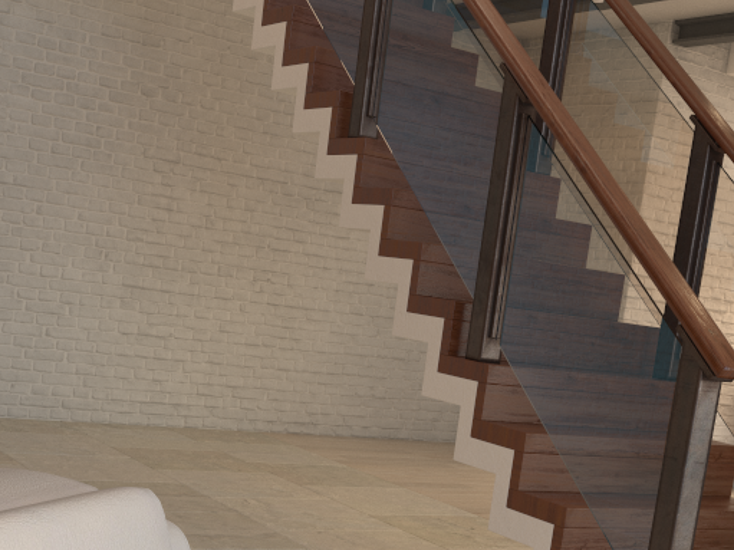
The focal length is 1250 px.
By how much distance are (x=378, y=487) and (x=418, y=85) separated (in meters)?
2.87

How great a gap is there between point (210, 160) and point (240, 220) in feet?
1.42

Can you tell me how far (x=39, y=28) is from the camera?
7.92 m

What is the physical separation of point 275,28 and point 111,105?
2609mm

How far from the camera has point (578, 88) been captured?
5456 mm

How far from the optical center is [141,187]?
8.28 m

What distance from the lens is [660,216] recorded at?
4925 millimetres

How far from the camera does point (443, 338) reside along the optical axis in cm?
443

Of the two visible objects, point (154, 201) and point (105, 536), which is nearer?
point (105, 536)

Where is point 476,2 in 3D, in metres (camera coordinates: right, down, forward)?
(0.38, -0.92, 4.52)

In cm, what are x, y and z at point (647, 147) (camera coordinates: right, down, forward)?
(110, -49, 505)

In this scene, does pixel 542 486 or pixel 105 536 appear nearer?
pixel 105 536

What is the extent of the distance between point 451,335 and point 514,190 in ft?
1.78

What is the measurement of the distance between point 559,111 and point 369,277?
112cm

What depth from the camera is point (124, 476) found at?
6.37 m

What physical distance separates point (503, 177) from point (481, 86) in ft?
1.31

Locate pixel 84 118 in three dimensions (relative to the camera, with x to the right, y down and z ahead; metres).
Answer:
(-1.72, -0.92, 8.07)

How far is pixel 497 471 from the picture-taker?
4069 mm

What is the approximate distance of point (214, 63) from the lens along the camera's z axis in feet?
27.9

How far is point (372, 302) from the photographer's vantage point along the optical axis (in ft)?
30.2

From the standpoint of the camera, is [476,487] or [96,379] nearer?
[476,487]

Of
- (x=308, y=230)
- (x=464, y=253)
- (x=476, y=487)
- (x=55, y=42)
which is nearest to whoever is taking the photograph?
(x=464, y=253)

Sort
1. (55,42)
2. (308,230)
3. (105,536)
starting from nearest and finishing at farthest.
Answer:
(105,536) → (55,42) → (308,230)
